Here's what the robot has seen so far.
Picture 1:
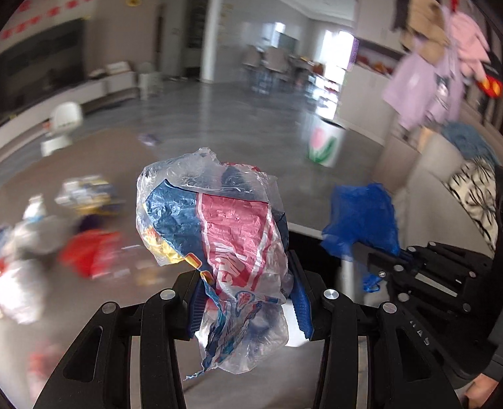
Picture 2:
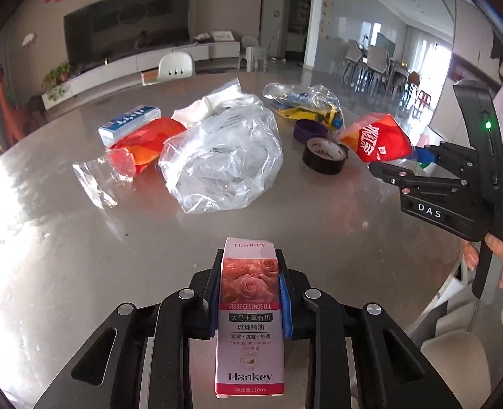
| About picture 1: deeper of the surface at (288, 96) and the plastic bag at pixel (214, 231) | surface at (288, 96) |
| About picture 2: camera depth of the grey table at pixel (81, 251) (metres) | 0.12 |
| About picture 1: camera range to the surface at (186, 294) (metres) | 0.07 |
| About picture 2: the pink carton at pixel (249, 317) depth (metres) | 0.08 |
